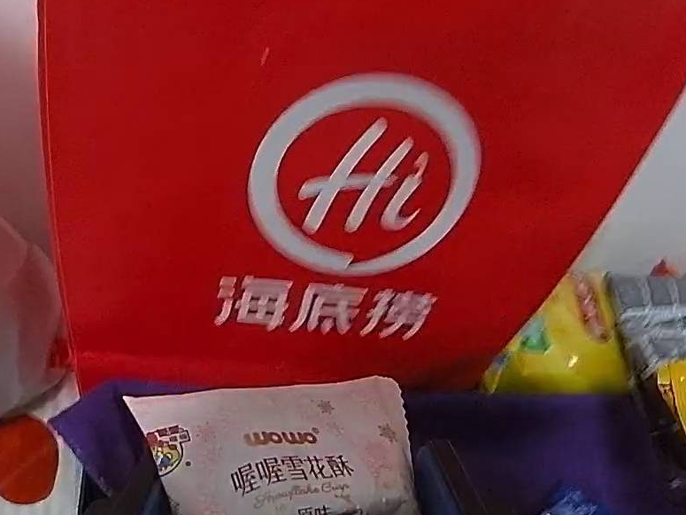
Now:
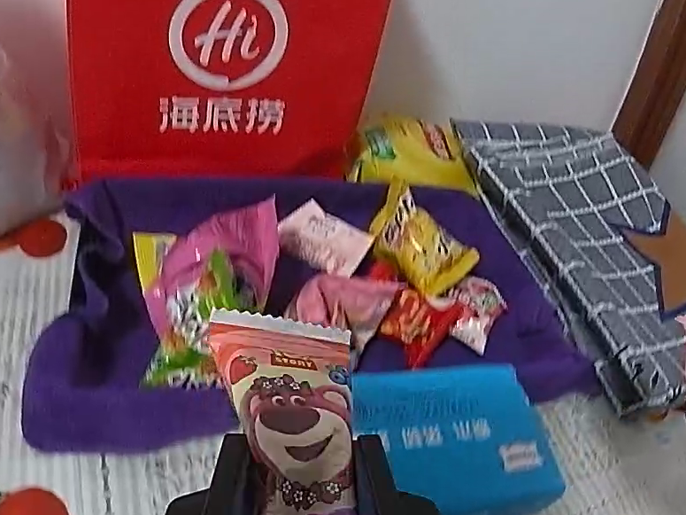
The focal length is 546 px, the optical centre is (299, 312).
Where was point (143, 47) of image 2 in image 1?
[199, 191]
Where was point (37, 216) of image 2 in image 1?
[13, 413]
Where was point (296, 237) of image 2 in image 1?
hidden
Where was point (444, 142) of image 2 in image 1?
[598, 308]
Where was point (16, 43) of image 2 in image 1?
out of view
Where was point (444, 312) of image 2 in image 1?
out of view
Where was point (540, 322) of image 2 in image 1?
out of view
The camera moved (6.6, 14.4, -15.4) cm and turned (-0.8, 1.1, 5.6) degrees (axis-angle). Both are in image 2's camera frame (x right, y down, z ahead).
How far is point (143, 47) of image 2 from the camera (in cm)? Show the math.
In image 1: (199, 191)
Lens distortion: too large to triangulate
Depth by eye ~ 33.7 cm
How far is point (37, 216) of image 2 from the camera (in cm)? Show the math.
In image 1: (13, 413)
Lens distortion: too large to triangulate
Depth by eye ~ 40.5 cm
